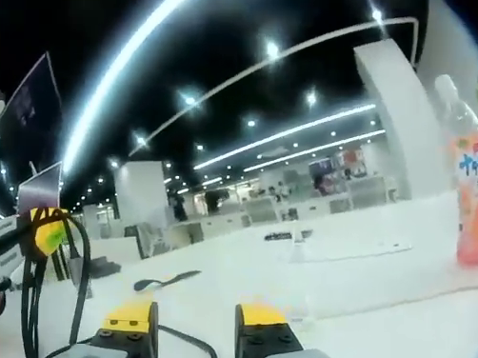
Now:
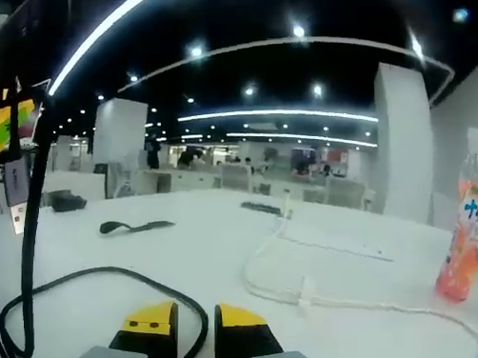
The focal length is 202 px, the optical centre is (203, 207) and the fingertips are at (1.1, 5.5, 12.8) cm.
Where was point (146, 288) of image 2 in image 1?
[176, 339]
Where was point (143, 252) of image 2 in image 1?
[173, 305]
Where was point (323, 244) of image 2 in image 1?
[340, 255]
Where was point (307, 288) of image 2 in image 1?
[327, 305]
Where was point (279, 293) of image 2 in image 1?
[302, 317]
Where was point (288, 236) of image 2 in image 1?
[307, 258]
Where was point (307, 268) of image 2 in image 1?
[328, 284]
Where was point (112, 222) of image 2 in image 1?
[144, 280]
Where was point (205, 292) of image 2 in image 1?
[227, 333]
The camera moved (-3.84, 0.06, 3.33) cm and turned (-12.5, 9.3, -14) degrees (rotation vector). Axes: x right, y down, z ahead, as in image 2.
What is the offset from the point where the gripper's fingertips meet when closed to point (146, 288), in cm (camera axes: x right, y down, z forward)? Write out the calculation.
Same point in image 1: (176, 339)
Lens distortion: too large to triangulate
Estimated depth ~ 16.8 cm
Right of the camera ~ -5.2 cm
Down from the camera ~ 7.4 cm
From the fingertips = (right, down, depth) - fingertips = (-5.2, 7.4, 16.8) - (1.1, 5.5, 12.8) = (-6.3, 1.9, 4.0) cm
Between the fingers? no
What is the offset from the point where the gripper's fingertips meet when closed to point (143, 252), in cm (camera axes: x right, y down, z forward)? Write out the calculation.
Same point in image 1: (173, 305)
Lens distortion: too large to triangulate
Estimated depth ~ 24.2 cm
Right of the camera ~ -7.6 cm
Down from the camera ~ 5.8 cm
From the fingertips = (right, down, depth) - fingertips = (-7.6, 5.8, 24.2) - (1.1, 5.5, 12.8) = (-8.7, 0.3, 11.4) cm
Between the fingers? no
